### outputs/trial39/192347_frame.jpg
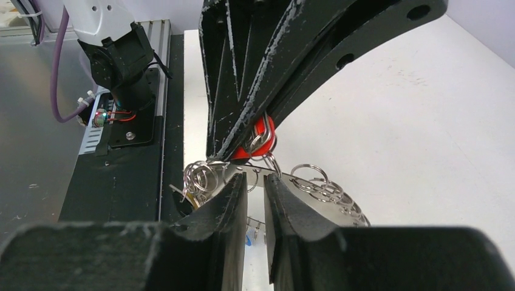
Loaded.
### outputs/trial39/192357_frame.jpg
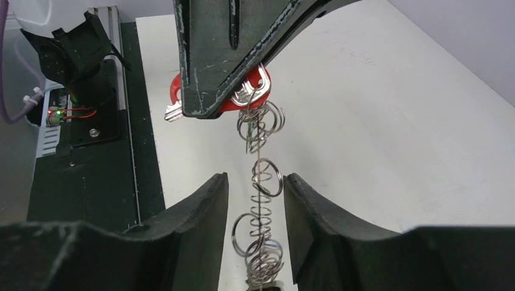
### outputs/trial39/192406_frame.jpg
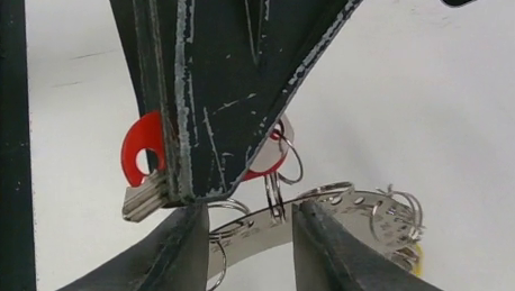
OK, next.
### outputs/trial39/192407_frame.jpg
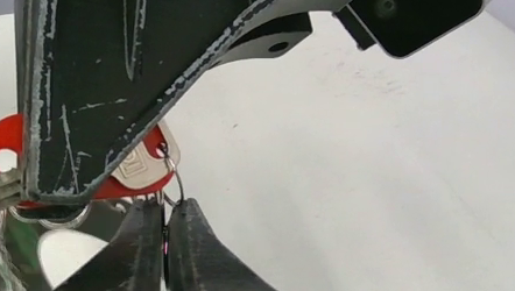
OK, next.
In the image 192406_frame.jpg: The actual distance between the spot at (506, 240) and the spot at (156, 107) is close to thirty-six centimetres.
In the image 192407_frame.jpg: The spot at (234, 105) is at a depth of fifty-seven centimetres.
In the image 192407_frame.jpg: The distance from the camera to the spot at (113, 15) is twelve centimetres.
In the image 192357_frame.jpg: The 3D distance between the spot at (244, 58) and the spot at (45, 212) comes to thirty-seven centimetres.
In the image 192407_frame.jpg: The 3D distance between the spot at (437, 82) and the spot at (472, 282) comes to twenty-eight centimetres.
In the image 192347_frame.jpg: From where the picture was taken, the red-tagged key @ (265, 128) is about thirteen centimetres away.
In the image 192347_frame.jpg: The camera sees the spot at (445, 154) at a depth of forty-two centimetres.
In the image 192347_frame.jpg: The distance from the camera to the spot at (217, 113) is fourteen centimetres.
